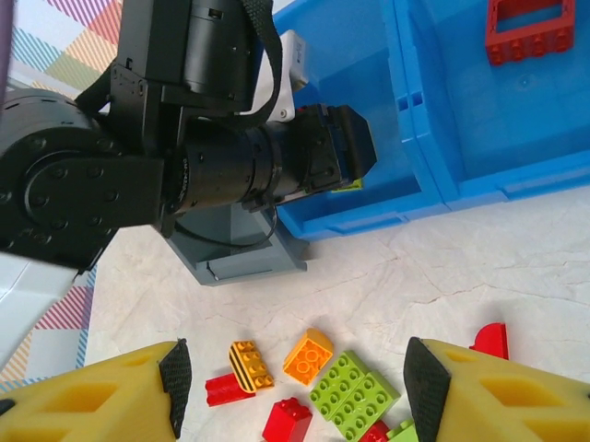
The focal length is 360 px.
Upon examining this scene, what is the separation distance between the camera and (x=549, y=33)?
0.985 feet

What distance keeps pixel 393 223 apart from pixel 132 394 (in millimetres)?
309

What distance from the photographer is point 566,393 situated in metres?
0.06

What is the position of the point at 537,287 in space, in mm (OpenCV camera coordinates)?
(200, 53, 290)

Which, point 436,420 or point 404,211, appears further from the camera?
point 404,211

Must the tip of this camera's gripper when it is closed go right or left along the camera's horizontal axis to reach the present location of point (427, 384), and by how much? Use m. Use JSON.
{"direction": "right", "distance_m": 0.029}

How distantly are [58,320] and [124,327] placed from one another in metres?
0.20

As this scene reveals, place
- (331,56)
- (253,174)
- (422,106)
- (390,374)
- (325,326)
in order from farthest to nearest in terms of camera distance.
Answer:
(331,56), (325,326), (390,374), (422,106), (253,174)

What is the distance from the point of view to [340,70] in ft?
1.48

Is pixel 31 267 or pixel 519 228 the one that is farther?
pixel 519 228

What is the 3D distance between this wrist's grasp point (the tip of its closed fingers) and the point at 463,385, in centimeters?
4.1

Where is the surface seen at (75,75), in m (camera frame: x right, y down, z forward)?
(-0.427, -0.290, 0.710)

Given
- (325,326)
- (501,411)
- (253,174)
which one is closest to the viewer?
(501,411)

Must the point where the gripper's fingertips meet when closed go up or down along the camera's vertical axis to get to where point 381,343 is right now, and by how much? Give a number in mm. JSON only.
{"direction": "down", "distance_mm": 85}

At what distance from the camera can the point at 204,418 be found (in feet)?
1.54

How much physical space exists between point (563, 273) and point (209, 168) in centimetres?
28.2

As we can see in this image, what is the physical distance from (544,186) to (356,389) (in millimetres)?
238

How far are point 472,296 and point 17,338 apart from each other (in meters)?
0.33

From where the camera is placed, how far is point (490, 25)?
0.33 meters

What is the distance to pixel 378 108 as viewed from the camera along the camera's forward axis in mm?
414

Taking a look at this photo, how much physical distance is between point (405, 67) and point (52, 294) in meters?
0.28

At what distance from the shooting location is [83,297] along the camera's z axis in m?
0.76

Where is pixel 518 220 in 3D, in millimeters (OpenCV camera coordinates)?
(196, -2, 309)

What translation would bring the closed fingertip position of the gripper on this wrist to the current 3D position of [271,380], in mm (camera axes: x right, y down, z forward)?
(-24, 148, 323)

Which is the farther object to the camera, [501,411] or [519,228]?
[519,228]

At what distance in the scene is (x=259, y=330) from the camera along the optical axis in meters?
0.45

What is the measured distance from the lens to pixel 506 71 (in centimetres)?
33.8
